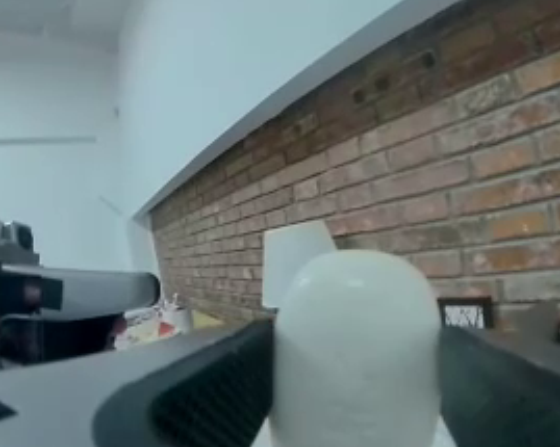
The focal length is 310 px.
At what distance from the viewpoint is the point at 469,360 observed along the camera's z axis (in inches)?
2.94

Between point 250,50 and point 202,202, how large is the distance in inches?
34.12

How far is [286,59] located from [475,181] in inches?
18.84

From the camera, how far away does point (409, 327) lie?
0.088 meters

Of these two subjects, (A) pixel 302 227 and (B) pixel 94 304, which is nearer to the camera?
(B) pixel 94 304

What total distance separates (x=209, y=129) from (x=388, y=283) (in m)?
1.006

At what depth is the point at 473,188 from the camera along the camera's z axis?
485 mm

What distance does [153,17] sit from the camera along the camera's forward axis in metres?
1.507

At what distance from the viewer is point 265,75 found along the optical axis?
0.717 metres

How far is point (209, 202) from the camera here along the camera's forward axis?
1.443 metres

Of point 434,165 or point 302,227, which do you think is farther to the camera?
point 302,227

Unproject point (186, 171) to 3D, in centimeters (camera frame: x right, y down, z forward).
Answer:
(-38.8, -20.6, 131.8)

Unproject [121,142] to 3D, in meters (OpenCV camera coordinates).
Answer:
(-1.209, -0.571, 2.339)

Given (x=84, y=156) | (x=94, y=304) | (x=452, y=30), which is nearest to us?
(x=94, y=304)

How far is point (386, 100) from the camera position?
60.8cm

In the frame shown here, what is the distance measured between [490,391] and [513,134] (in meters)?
0.506

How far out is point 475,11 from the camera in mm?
405

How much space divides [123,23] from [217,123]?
2.101m

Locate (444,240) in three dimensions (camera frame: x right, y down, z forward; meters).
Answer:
(0.311, 0.039, 0.552)

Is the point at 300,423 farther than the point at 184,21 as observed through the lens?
No

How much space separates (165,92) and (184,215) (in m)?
0.661

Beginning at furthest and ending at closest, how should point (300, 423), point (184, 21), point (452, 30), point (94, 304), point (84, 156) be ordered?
point (84, 156), point (184, 21), point (452, 30), point (94, 304), point (300, 423)

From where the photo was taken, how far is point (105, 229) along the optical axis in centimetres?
236.8
